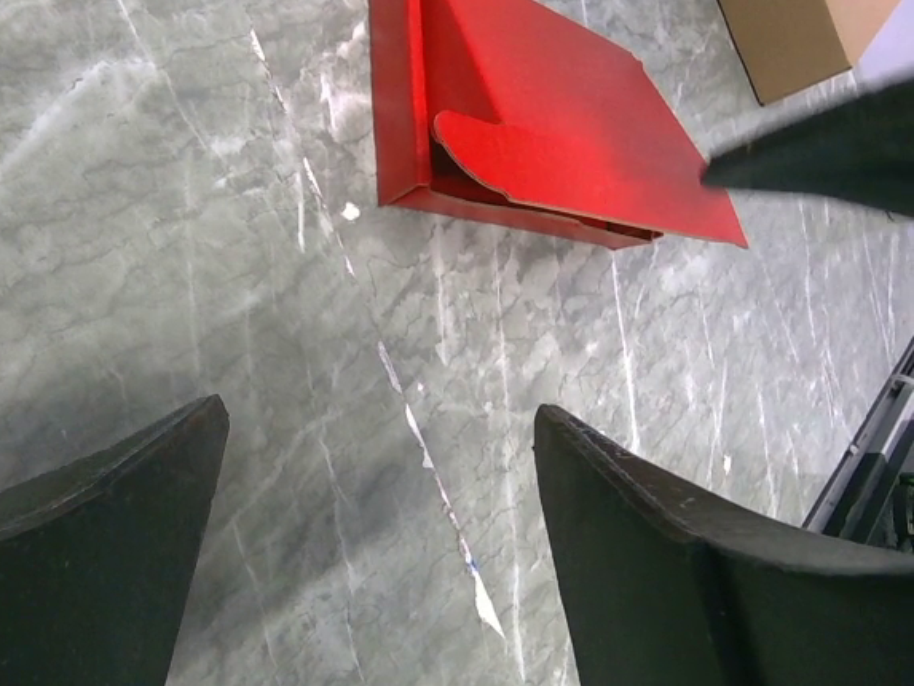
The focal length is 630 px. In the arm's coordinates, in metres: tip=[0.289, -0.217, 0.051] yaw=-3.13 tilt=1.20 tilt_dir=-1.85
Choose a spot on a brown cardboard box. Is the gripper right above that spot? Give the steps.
Brown cardboard box: at (806, 15)
Going straight down, the gripper lands at: (299, 427)
Error right in the picture ≈ 0.287 m
Error up in the picture ≈ 0.255 m
Picture right, in the arm's axes = (cos(yaw), sin(yaw)) = (cos(-3.13), sin(-3.13)) = (-1.000, -0.012)
Picture up, in the arm's axes = (-sin(yaw), cos(yaw)) = (0.012, -1.000)
Move = error right × picture right + error up × picture up = 0.287 × (-1.000, -0.012) + 0.255 × (0.012, -1.000) = (-0.284, -0.258) m
Target = tip + move = (0.289, -0.217) + (-0.284, -0.258) = (0.005, -0.475) m
Distance to move = √((-0.284)² + (-0.258)²) = 0.384 m
Lined up (within 0.02 m)? 0.384 ≥ 0.02, so no
